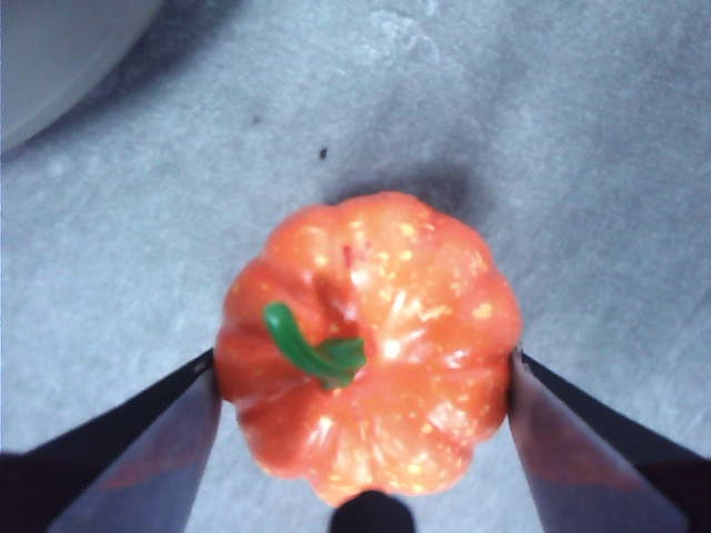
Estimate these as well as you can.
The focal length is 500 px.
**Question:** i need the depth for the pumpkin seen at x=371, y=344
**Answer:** 115 millimeters.

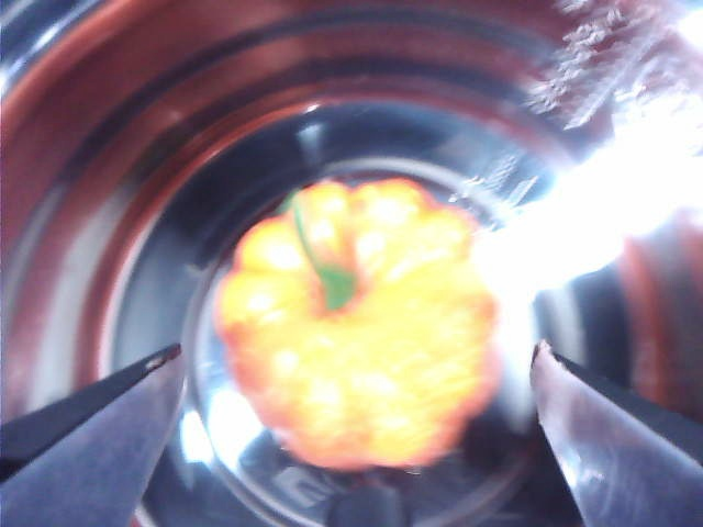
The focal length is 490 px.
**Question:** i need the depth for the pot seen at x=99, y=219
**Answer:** 166 millimeters.

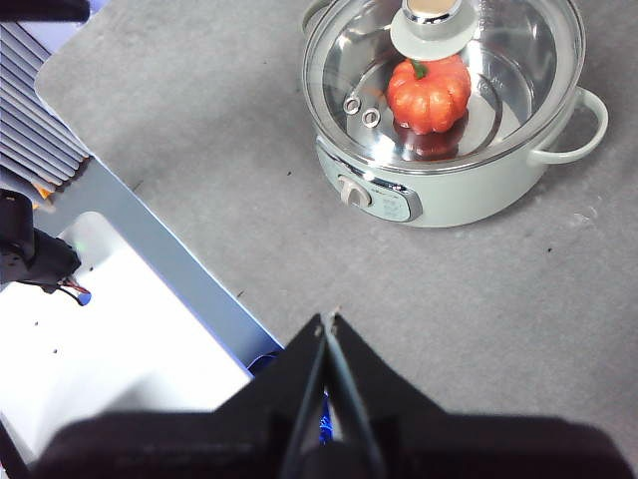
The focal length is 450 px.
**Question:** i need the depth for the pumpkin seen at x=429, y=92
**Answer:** 420 millimeters.

